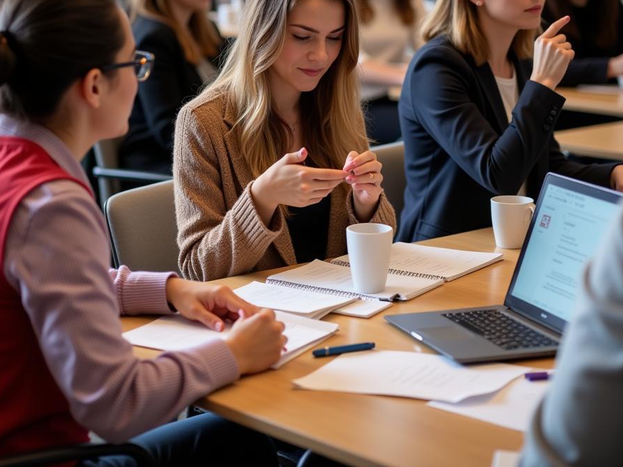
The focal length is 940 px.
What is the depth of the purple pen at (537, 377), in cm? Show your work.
Edge pixels: (524, 377), (550, 376)
Actual size across the view ≈ 3.8 cm
Size in pixels = √((550 - 524)² + (377 - 376)²) = 26 px
Distance from the camera = focal length · actual size / size in pixels = 940 · 3.8 / 26 = 137.4 cm
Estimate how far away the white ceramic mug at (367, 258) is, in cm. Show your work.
Edge pixels: (369, 222), (369, 294)
Actual size across the view ≈ 12.7 cm
Size in pixels = 294 - 222 = 72 px
Distance from the camera = focal length · actual size / size in pixels = 940 · 12.7 / 72 = 165.8 cm
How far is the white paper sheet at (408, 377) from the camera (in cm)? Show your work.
Edge pixels: (294, 384), (522, 369)
Actual size across the view ≈ 32.9 cm
Size in pixels = √((522 - 294)² + (384 - 369)²) = 228 px
Distance from the camera = focal length · actual size / size in pixels = 940 · 32.9 / 228 = 135.6 cm
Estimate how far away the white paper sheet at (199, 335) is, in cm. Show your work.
Edge pixels: (123, 334), (337, 326)
Actual size across the view ≈ 34.7 cm
Size in pixels = √((337 - 123)² + (334 - 326)²) = 214 px
Distance from the camera = focal length · actual size / size in pixels = 940 · 34.7 / 214 = 152.4 cm
